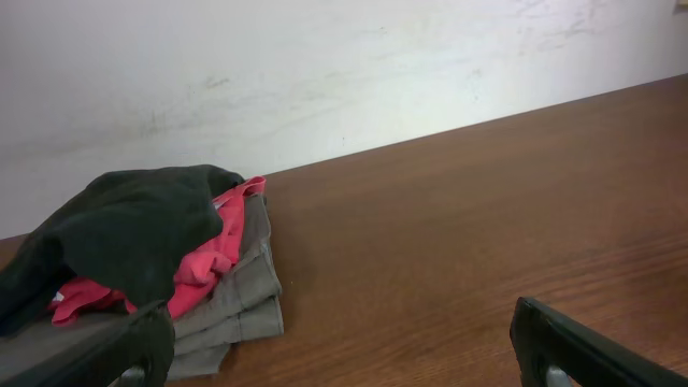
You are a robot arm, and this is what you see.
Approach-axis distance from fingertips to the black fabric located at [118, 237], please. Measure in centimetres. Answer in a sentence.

Looking down the gripper's axis, the fingertips are behind the black fabric located at [118, 237] by 15.6 centimetres.

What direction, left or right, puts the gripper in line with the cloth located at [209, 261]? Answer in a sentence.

For alignment with the cloth located at [209, 261], the direction of travel is left.

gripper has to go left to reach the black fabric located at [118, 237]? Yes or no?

Yes

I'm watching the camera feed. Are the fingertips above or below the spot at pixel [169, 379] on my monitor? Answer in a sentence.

In the photo, the fingertips are above the spot at pixel [169, 379].

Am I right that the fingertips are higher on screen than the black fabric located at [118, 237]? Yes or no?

No.

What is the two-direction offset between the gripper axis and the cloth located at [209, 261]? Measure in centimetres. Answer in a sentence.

The alignment correction needed for the cloth located at [209, 261] in the gripper's own frame is 12.0 centimetres left and 11.7 centimetres down.

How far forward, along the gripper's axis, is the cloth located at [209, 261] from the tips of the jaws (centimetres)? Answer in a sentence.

Only counting the approach direction, the cloth located at [209, 261] is forward of the fingertip plane by 17.9 centimetres.

